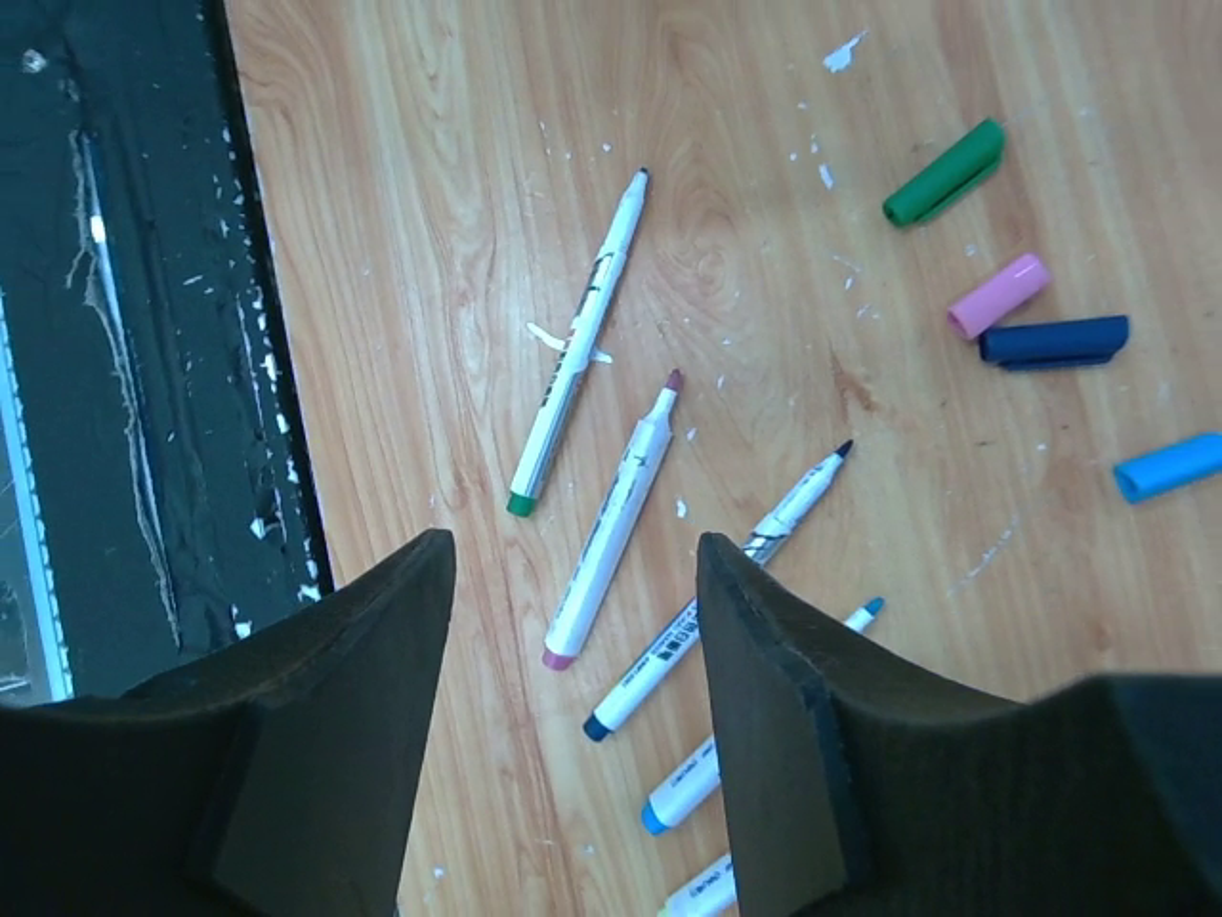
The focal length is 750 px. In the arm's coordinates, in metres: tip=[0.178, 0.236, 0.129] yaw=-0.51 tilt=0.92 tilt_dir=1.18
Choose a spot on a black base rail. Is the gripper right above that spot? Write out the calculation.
Black base rail: at (134, 344)
Going straight down, the gripper lands at: (637, 522)
Gap right in the image ~ -0.209 m
Gap up in the image ~ 0.071 m
Image right, in the arm's axes = (cos(yaw), sin(yaw)) = (cos(-0.51), sin(-0.51)) = (0.873, -0.488)
Image up, in the arm's axes = (-sin(yaw), cos(yaw)) = (0.488, 0.873)
Move = gap right * image right + gap up * image up = -0.209 * (0.873, -0.488) + 0.071 * (0.488, 0.873) = (-0.148, 0.164) m
Target = tip + move = (0.178, 0.236) + (-0.148, 0.164) = (0.030, 0.400) m
Distance to move = sqrt((-0.148)**2 + 0.164**2) = 0.221 m
Lined up (within 0.02 m)? 0.221 >= 0.02, so no
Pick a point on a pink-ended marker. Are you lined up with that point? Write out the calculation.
Pink-ended marker: at (615, 526)
Going straight down, the gripper lands at: (637, 522)
Gap right in the image ~ -0.008 m
Gap up in the image ~ -0.001 m
Image right, in the arm's axes = (cos(yaw), sin(yaw)) = (cos(-0.51), sin(-0.51)) = (0.873, -0.488)
Image up, in the arm's axes = (-sin(yaw), cos(yaw)) = (0.488, 0.873)
Move = gap right * image right + gap up * image up = -0.008 * (0.873, -0.488) + (-0.001) * (0.488, 0.873) = (-0.007, 0.003) m
Target = tip + move = (0.178, 0.236) + (-0.007, 0.003) = (0.171, 0.239) m
Distance to move = sqrt((-0.007)**2 + 0.003**2) = 0.008 m
Lined up (within 0.02 m)? 0.008 < 0.02, so yes
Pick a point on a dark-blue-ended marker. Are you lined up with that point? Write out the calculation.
Dark-blue-ended marker: at (661, 654)
Going straight down, the gripper lands at: (637, 522)
Gap right in the image ~ 0.008 m
Gap up in the image ~ -0.045 m
Image right, in the arm's axes = (cos(yaw), sin(yaw)) = (cos(-0.51), sin(-0.51)) = (0.873, -0.488)
Image up, in the arm's axes = (-sin(yaw), cos(yaw)) = (0.488, 0.873)
Move = gap right * image right + gap up * image up = 0.008 * (0.873, -0.488) + (-0.045) * (0.488, 0.873) = (-0.015, -0.043) m
Target = tip + move = (0.178, 0.236) + (-0.015, -0.043) = (0.163, 0.193) m
Distance to move = sqrt((-0.015)**2 + (-0.043)**2) = 0.046 m
Lined up (within 0.02 m)? 0.046 >= 0.02, so no
